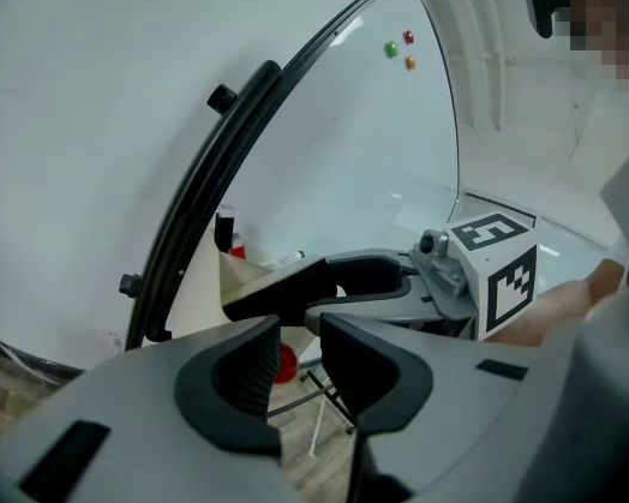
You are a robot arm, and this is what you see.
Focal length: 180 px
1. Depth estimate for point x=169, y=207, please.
About 4.7 inches from the camera.
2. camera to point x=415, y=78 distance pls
Looks like 10.5 inches.
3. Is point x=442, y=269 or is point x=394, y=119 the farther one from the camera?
I'd go with point x=394, y=119.
